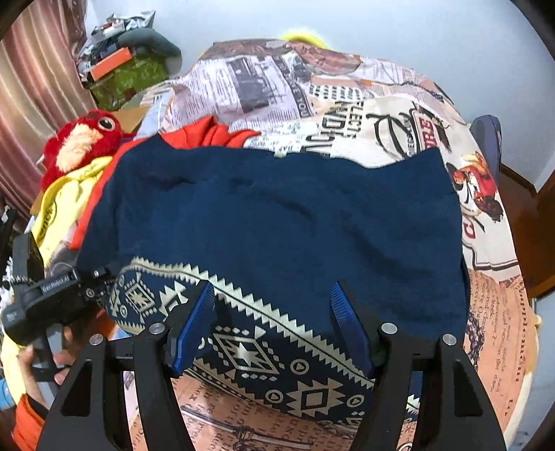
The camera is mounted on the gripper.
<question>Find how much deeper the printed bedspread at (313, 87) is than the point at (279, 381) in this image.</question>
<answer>31 centimeters.</answer>
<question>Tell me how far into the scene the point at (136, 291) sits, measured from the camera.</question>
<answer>14 centimeters.</answer>
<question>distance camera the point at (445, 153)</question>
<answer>31 centimeters.</answer>
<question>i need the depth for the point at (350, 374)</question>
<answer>10 centimeters.</answer>
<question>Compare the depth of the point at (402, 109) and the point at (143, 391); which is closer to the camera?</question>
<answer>The point at (143, 391).</answer>
